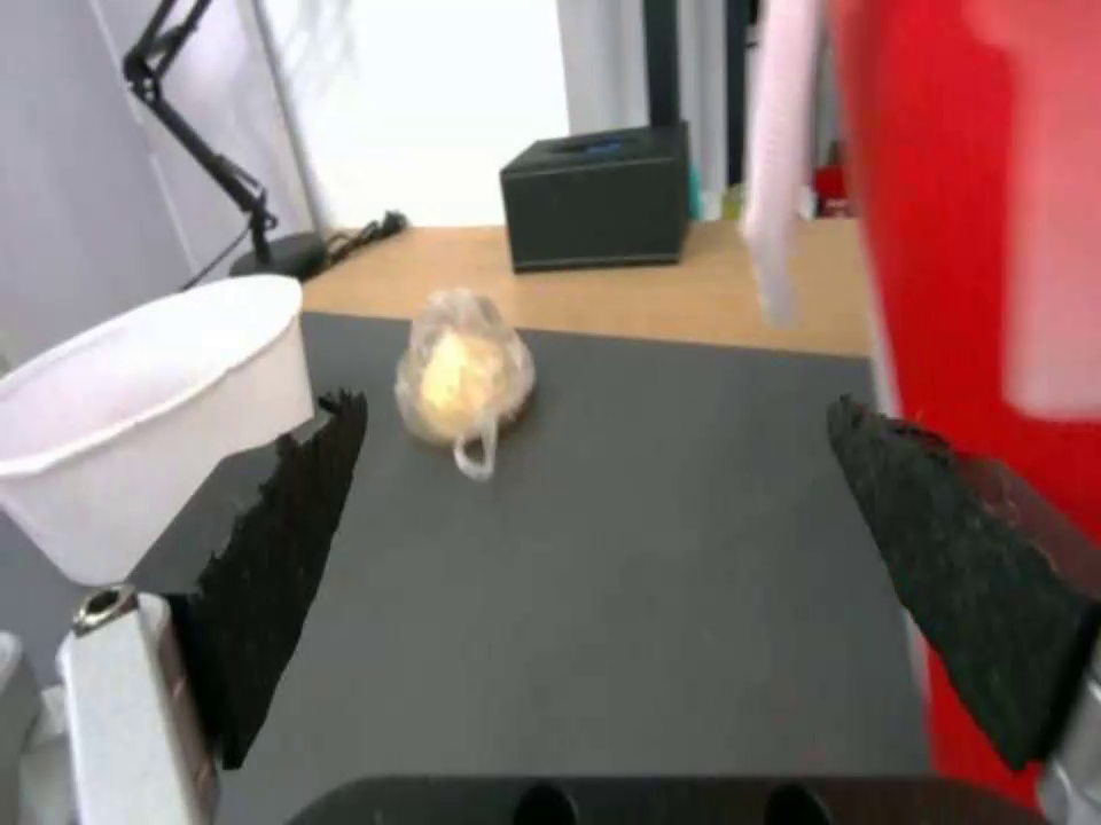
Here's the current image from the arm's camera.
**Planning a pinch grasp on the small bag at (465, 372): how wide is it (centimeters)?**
About 10.5cm across.

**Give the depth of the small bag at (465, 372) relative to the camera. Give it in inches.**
16.6in, roughly.

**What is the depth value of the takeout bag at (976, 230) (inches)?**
Somewhere near 4.6in.

